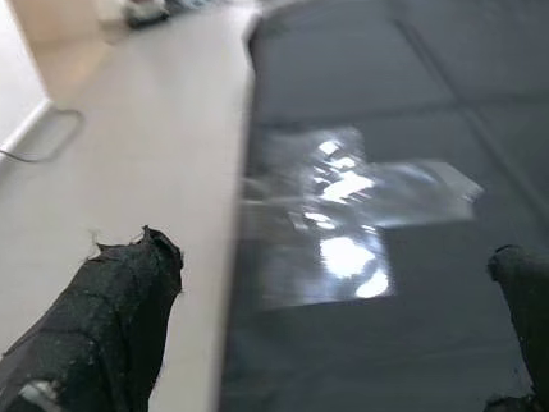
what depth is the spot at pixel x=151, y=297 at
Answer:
90 millimeters.
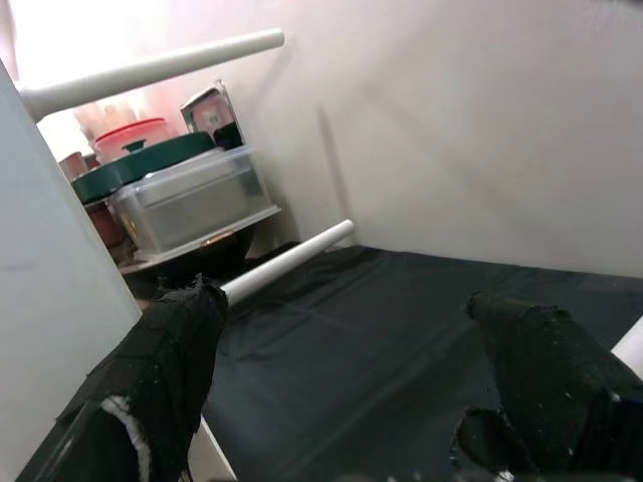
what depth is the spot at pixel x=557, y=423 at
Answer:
71 millimeters.
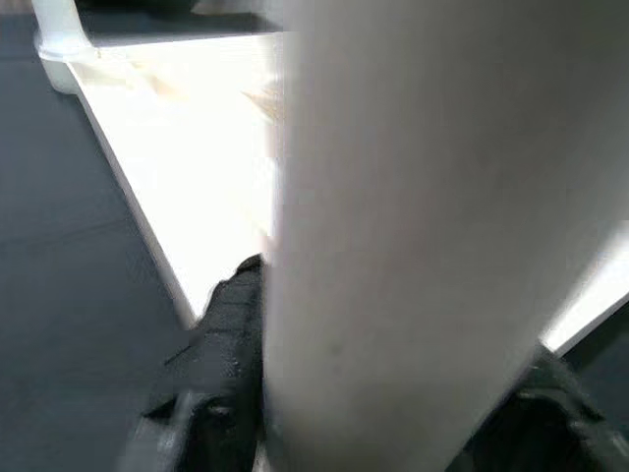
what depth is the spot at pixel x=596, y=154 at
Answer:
48 millimeters.
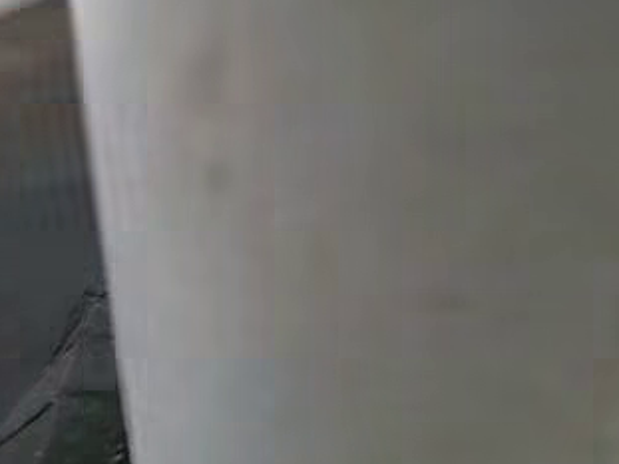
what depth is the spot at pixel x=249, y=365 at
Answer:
47 millimeters.
